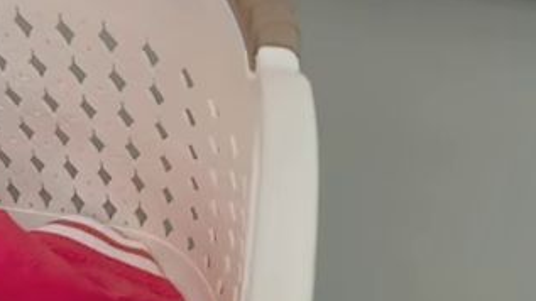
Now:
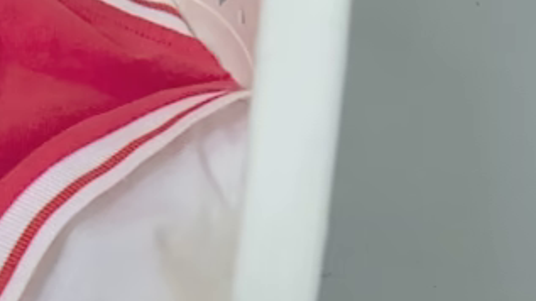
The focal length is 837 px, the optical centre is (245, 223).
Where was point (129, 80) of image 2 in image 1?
out of view
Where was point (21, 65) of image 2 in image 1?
out of view
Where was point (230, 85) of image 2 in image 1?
out of view
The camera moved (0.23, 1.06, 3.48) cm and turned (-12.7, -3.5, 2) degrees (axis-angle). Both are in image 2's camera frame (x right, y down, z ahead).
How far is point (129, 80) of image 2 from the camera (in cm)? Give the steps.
Match in image 1: out of view, so can't triangulate
Estimated depth ~ 21.4 cm
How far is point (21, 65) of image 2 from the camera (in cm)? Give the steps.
Match in image 1: out of view, so can't triangulate
Estimated depth ~ 20.0 cm
